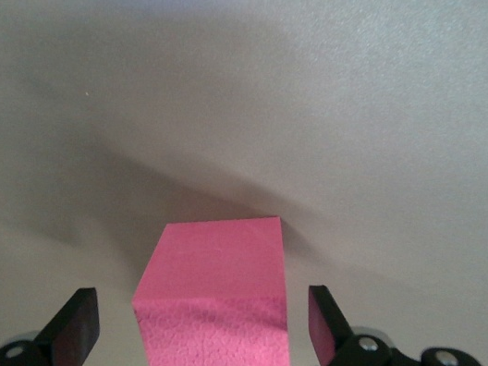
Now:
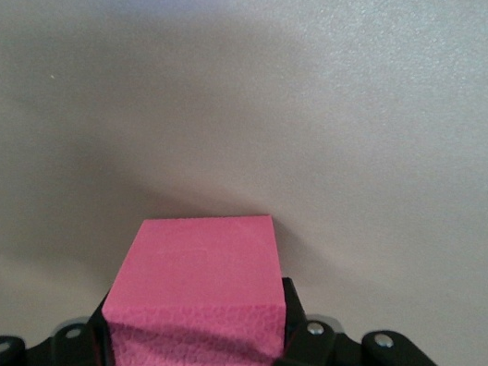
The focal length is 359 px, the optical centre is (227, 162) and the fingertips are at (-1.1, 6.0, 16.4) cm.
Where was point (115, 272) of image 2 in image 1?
[141, 267]
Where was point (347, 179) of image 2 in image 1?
[348, 176]
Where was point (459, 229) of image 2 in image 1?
[455, 224]
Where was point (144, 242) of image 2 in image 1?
[167, 244]
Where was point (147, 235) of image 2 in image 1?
[169, 237]
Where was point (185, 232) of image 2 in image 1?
[202, 234]
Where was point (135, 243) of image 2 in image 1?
[159, 245]
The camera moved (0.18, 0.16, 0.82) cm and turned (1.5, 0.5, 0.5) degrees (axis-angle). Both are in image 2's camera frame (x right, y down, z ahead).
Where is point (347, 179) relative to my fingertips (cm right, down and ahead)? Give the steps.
Same point in image 1: (348, 176)
Lens distortion: small
Corrected for the turn = (348, 176) rotated by (-1.5, -0.5, -0.5) degrees = (345, 184)
Disparity in y = 184 − 179 = 5 px, too small to triangulate
Estimated depth ≈ 15.8 cm
Right of the camera = (x − centre x) × depth / focal length = (347 − 227) × 15.8 / 359 = 5.3 cm
Down from the camera = (y − centre y) × depth / focal length = (179 − 162) × 15.8 / 359 = 0.7 cm
Offset = (right, down, depth) − fingertips = (5.3, 0.7, 15.8) − (-1.1, 6.0, 16.4) = (6.4, -5.3, -0.6) cm
Would closing now pinch that exact spot? no
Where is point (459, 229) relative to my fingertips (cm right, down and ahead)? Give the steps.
Same point in image 1: (455, 224)
Lens distortion: small
Corrected for the turn = (455, 224) rotated by (-1.5, -0.5, -0.5) degrees = (452, 231)
Disparity in x = 452 − 459 = -7 px, too small to triangulate
Estimated depth ≈ 16.3 cm
Right of the camera ≈ 10.7 cm
Down from the camera ≈ 3.1 cm
Offset = (right, down, depth) − fingertips = (10.7, 3.1, 16.3) − (-1.1, 6.0, 16.4) = (11.8, -2.9, -0.1) cm
Would closing now pinch that exact spot? no
